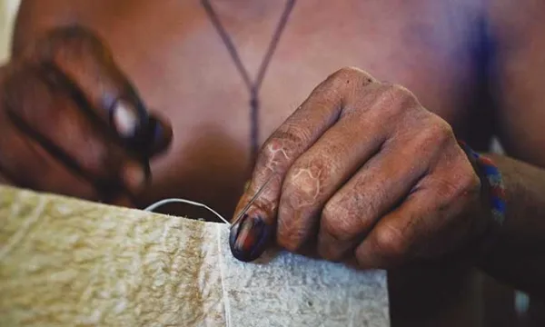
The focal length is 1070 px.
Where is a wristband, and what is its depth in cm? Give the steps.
Location: (490, 183)
Endpoints: (463, 142), (504, 220)
Size in the image = sqrt((504 - 463)^2 + (220 - 142)^2) = 88 px
Actual size ≈ 3.8 cm
Distance = focal length * actual size / size in the image = 1070 * 3.8 / 88 = 46.2 cm
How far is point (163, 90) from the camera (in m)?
0.572
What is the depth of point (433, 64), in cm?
55.3
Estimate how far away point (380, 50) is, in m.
0.556
